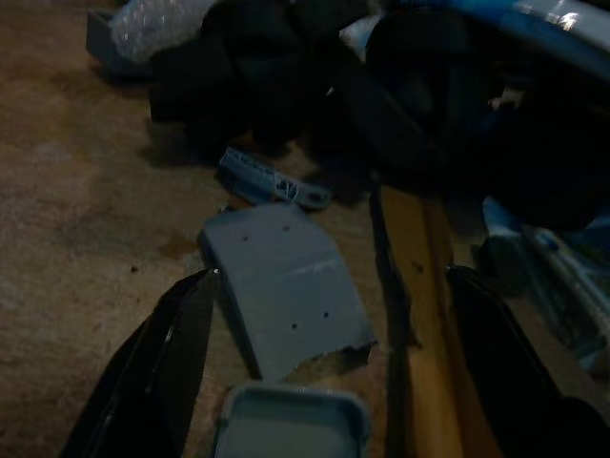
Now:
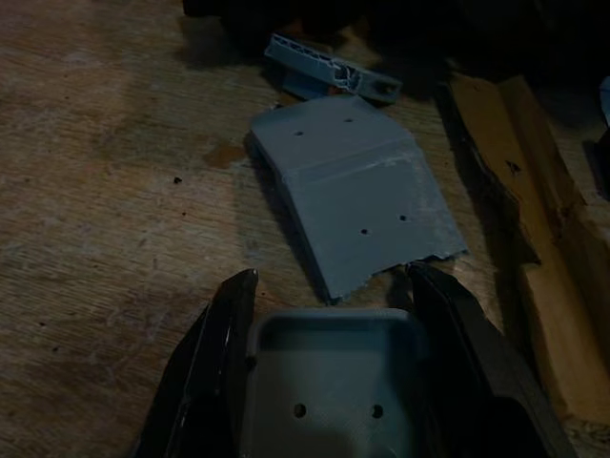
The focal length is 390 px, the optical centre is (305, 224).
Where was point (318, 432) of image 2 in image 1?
out of view
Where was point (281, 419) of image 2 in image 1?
out of view
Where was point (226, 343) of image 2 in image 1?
on the gripper
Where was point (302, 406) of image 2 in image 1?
out of view
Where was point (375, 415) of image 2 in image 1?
out of view
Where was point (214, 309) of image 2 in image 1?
on the gripper
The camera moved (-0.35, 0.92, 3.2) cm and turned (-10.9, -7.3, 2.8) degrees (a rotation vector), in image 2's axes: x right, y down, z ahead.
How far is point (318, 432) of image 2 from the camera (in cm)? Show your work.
Same point in image 1: out of view, so can't triangulate
Depth ≈ 8.9 cm
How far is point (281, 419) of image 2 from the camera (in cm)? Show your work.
Same point in image 1: out of view, so can't triangulate
Depth ≈ 9.0 cm
